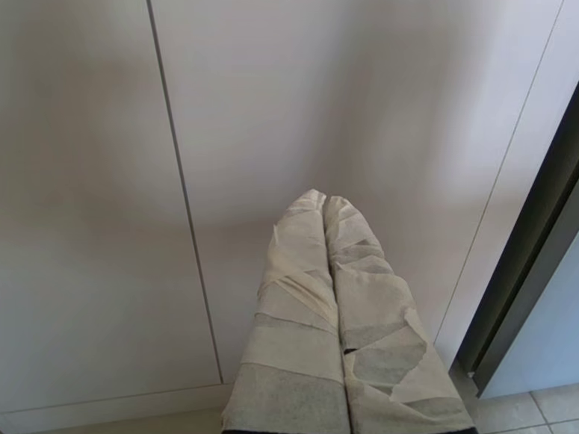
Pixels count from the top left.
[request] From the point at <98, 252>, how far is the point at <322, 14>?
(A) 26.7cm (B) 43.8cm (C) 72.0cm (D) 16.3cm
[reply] B
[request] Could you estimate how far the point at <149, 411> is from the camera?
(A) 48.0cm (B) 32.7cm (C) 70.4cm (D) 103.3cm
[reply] D
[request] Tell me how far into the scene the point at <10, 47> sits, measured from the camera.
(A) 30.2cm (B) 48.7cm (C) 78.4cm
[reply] B
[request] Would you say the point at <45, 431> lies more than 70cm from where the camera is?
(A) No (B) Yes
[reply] B
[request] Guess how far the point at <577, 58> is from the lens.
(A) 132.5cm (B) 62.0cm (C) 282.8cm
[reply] B
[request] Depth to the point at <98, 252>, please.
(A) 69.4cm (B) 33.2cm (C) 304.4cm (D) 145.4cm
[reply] A
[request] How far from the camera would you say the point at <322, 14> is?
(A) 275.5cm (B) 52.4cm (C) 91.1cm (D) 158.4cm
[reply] B
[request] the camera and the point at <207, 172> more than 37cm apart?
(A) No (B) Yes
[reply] B
